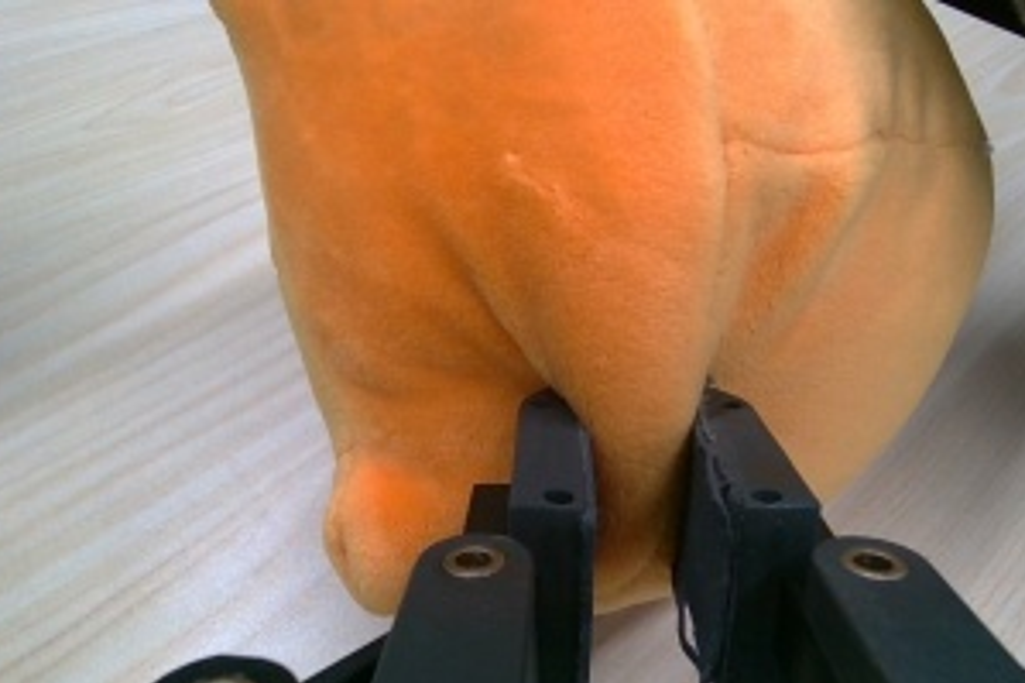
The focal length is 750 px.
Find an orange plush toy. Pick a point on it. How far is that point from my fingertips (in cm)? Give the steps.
Where the fingertips would meet: pixel (629, 461), depth ≈ 11.4 cm
Orange plush toy: pixel (594, 207), depth ≈ 8.3 cm
Forward = object depth - fingertip depth = 8.3 - 11.4 = -3.1 cm
Right of the fingertips ≈ -0.6 cm
Down from the fingertips ≈ -3.0 cm
Distance = sqrt(forward^2 + right^2 + down^2) = sqrt((-3.1)^2 + (-0.6)^2 + (-3.0)^2) = 4.4 cm
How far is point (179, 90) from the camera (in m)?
0.254
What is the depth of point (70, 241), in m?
0.203
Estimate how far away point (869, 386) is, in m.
0.124
